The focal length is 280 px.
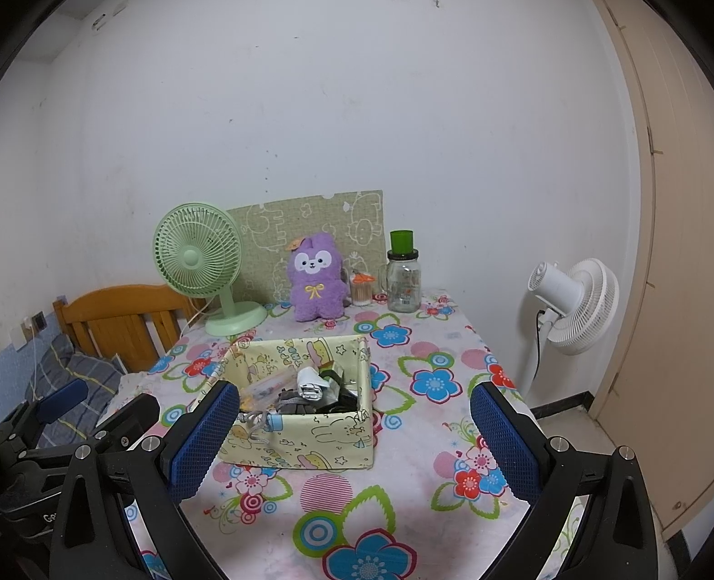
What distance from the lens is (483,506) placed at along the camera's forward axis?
7.96 inches

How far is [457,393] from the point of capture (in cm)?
37.8

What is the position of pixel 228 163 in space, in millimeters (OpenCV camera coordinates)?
(-346, -348, 651)

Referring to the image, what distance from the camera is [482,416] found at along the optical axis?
0.309 ft

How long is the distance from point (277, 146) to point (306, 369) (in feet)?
1.920

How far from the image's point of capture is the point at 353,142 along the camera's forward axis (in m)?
0.647

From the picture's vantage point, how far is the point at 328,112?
2.021ft

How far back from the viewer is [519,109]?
59.5 cm

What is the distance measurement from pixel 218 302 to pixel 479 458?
0.790m

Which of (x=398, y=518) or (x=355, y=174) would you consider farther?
(x=355, y=174)

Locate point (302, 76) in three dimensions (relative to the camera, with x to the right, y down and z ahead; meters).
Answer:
(-0.140, -0.570, 0.575)

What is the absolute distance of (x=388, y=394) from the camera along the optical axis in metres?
0.394

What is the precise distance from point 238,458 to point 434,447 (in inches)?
9.33

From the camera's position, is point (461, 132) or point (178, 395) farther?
point (461, 132)

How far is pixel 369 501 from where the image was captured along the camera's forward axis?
232mm

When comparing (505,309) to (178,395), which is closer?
(178,395)

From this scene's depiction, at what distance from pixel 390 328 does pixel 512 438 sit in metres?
0.519

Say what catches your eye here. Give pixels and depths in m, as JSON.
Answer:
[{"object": "white floor fan", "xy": [570, 306], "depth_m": 0.596}]
